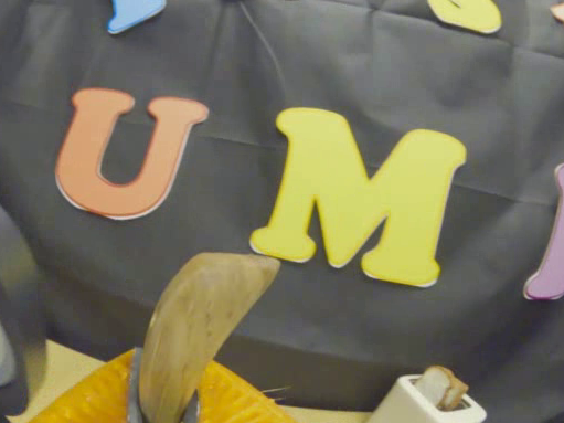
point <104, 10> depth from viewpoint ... 78.9 centimeters
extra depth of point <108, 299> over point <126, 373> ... 56.4 centimeters
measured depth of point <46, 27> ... 75.9 centimeters
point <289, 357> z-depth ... 63.8 centimeters
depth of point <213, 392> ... 10.0 centimeters
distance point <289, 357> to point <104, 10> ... 107.6 centimeters
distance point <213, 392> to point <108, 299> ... 67.2 centimeters
